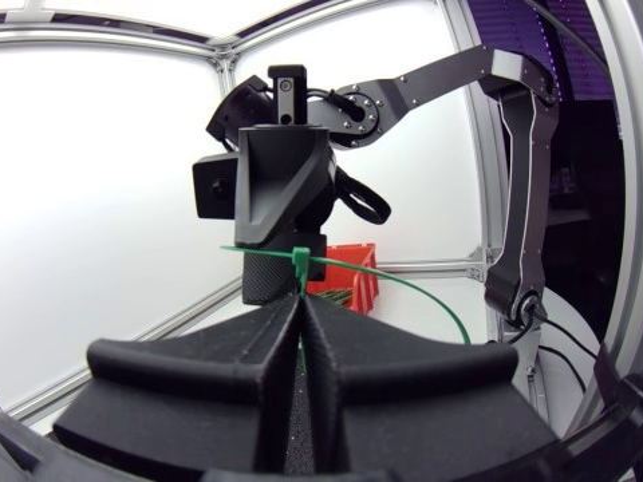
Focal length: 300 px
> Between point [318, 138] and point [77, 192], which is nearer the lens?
Point [318, 138].
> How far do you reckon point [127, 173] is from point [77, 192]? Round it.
6 inches.
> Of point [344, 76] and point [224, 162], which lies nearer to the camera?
Point [224, 162].
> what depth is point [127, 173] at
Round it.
24 inches.
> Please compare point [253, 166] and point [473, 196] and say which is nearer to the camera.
Point [253, 166].
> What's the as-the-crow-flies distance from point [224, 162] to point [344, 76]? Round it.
27 inches.
